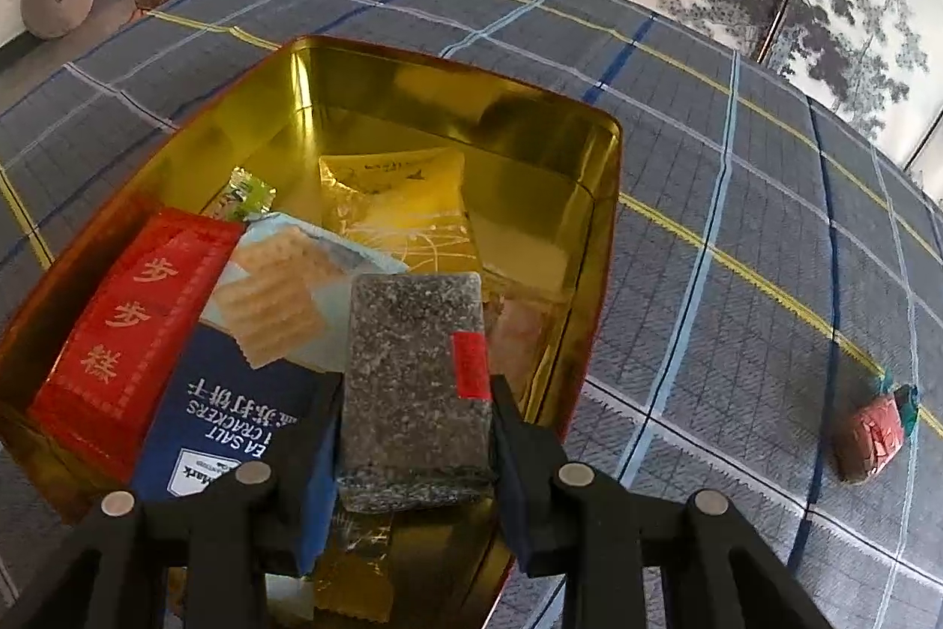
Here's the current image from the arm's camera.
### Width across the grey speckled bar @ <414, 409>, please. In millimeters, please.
The physical width of the grey speckled bar @ <414, 409> comes out to 32 millimeters.

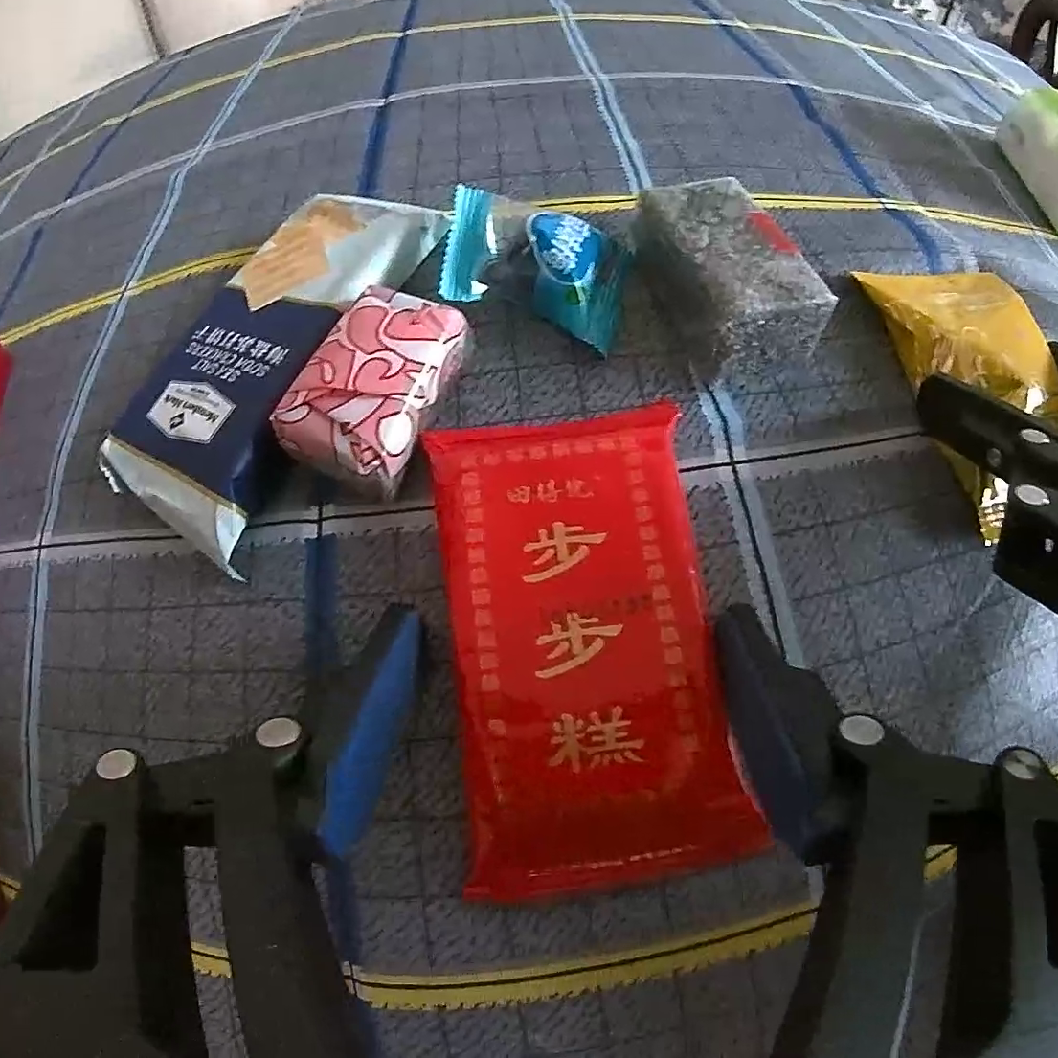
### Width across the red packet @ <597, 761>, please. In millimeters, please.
The physical width of the red packet @ <597, 761> comes out to 49 millimeters.

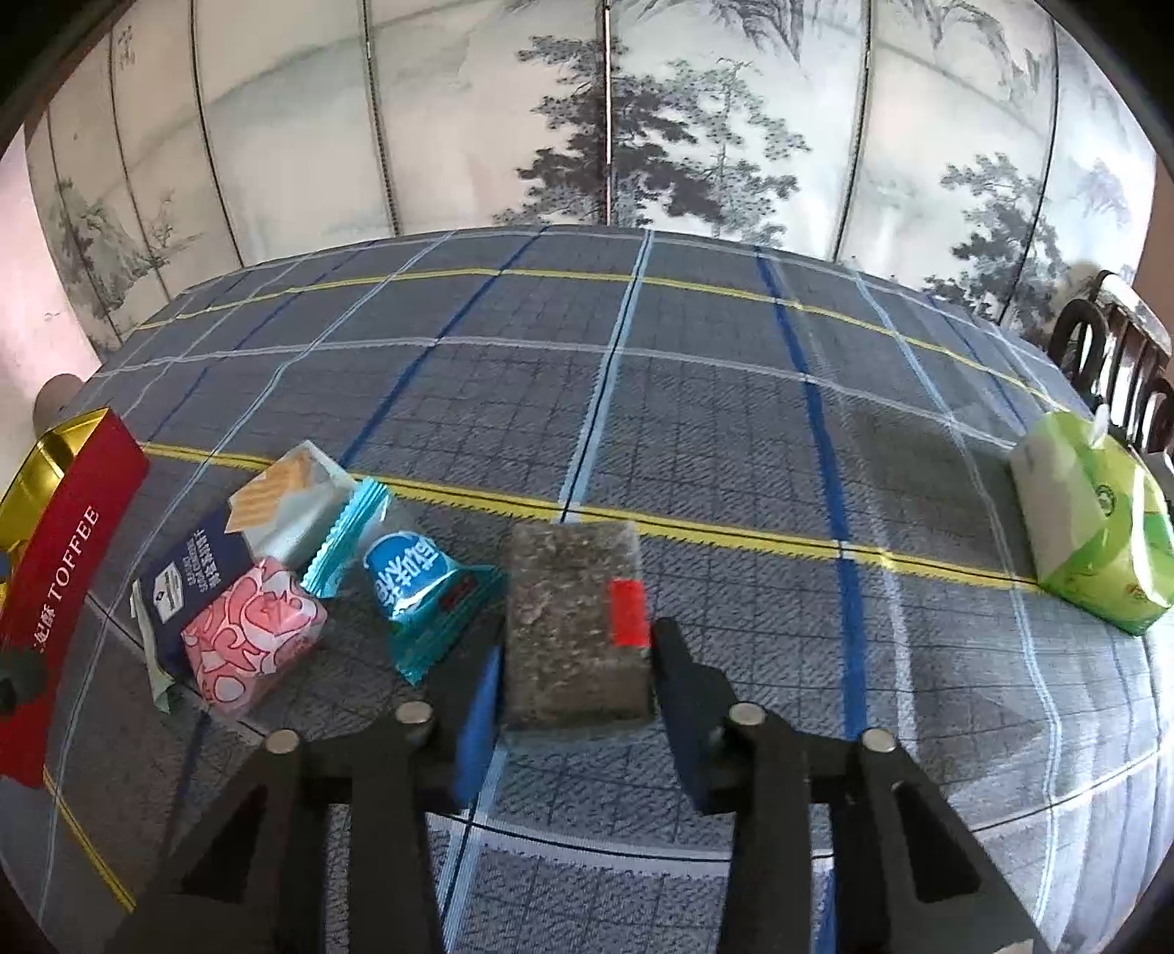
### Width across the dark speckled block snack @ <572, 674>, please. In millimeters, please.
The physical width of the dark speckled block snack @ <572, 674> comes out to 33 millimeters.

